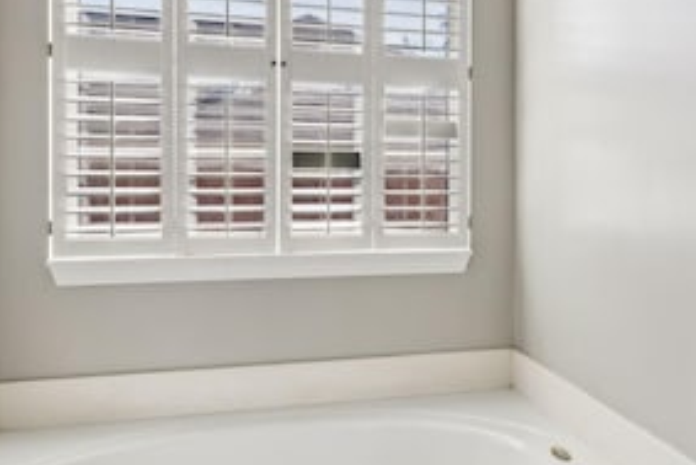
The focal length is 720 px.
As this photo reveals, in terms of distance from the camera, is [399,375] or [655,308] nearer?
[655,308]

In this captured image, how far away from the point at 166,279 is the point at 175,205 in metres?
0.21

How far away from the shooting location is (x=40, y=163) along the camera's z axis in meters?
2.13

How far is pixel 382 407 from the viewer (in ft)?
7.14

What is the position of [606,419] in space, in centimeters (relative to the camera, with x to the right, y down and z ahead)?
(62, 44, 165)

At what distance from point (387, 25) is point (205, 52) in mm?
546

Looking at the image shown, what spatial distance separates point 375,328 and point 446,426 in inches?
15.8

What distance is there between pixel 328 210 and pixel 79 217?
2.23 feet

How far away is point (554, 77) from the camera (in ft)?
6.35

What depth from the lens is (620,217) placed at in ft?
5.14

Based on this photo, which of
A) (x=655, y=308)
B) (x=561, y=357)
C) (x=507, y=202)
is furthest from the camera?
(x=507, y=202)

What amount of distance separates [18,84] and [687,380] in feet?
6.09

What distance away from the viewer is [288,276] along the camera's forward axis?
220 cm

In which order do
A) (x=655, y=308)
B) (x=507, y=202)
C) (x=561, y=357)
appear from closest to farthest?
(x=655, y=308) < (x=561, y=357) < (x=507, y=202)

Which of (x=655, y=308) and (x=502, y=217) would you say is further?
(x=502, y=217)

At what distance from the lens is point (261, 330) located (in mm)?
2234

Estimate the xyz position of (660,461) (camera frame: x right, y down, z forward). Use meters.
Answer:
(0.64, 0.47, 1.40)

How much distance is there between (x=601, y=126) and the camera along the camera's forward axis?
1645 millimetres

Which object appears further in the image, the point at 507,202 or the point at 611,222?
the point at 507,202

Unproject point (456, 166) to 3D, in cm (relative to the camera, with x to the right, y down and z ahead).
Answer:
(36, -22, 227)

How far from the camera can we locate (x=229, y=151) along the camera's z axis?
2166mm

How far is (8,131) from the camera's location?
211 centimetres

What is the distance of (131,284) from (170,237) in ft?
0.55
